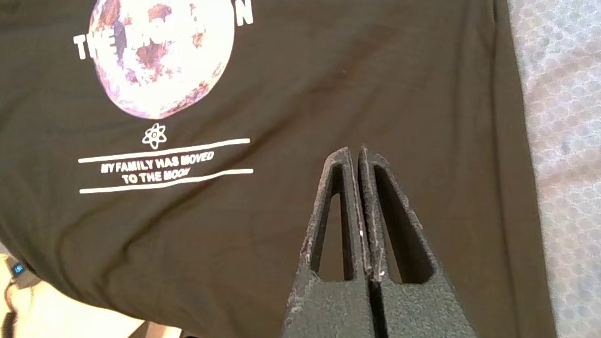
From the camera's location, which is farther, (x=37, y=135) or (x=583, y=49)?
(x=37, y=135)

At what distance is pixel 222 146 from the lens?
284 millimetres

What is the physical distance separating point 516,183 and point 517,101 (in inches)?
1.90

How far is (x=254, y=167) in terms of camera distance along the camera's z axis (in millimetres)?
278

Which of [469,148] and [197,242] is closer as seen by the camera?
[469,148]

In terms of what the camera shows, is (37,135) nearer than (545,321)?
No

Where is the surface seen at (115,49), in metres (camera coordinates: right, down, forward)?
(-0.151, -0.097, 0.318)

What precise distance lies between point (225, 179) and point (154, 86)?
0.315 ft

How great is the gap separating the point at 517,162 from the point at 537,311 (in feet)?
0.287

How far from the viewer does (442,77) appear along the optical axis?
0.764ft

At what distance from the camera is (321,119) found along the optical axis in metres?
0.260

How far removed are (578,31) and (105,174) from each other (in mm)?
353

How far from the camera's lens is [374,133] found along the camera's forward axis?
0.813 ft

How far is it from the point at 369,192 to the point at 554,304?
0.622 ft

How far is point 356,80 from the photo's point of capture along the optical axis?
9.86 inches

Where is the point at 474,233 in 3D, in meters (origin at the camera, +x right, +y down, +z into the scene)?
(0.106, 0.039, 0.227)

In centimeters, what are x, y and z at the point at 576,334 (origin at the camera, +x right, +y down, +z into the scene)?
(16.1, 9.7, 21.3)

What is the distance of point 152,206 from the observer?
30.8 cm

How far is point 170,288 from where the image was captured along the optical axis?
0.309 meters

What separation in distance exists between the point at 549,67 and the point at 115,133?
317 millimetres

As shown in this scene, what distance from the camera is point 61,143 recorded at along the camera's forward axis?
13.40 inches
